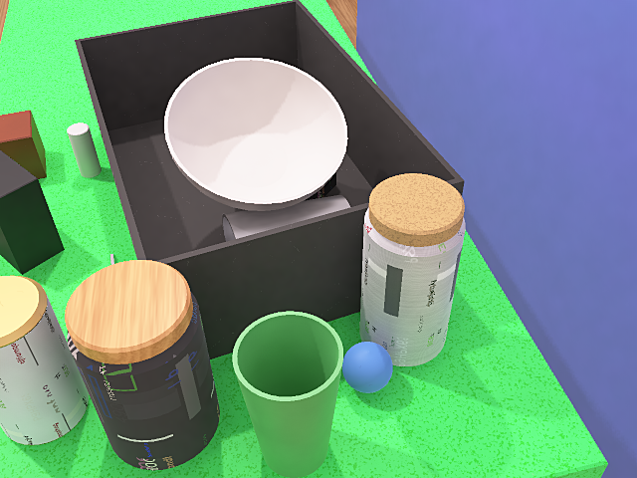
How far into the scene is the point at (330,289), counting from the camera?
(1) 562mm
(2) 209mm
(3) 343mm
1
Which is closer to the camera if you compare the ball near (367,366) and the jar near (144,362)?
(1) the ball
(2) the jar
2
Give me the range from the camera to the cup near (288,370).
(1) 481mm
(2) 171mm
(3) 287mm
1
